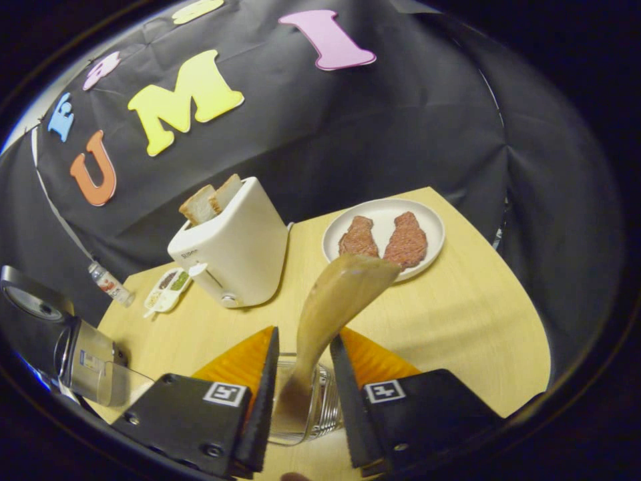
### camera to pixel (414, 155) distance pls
51.9 centimetres

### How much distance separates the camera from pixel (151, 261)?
66.5 centimetres

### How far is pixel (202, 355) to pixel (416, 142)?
72.8 centimetres

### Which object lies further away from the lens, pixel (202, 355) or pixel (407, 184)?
pixel (407, 184)

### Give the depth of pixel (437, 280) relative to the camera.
24.7 centimetres

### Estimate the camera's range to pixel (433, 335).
19.1 centimetres

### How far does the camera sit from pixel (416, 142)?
49.7 centimetres

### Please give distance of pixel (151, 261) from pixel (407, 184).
97.4 centimetres

